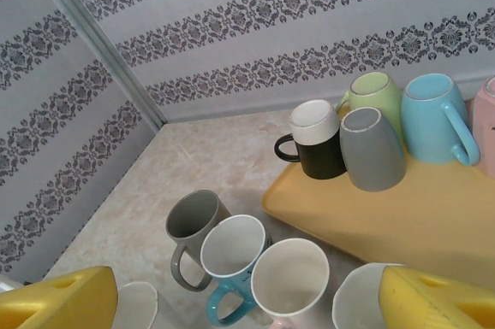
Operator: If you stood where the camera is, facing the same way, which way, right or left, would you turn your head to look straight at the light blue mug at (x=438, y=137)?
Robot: Right.
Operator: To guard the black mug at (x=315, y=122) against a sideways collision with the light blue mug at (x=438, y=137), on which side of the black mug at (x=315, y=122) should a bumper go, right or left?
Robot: Right.
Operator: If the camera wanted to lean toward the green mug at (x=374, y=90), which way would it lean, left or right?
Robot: Right.
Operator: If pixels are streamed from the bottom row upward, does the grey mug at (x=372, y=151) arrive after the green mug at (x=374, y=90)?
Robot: No.
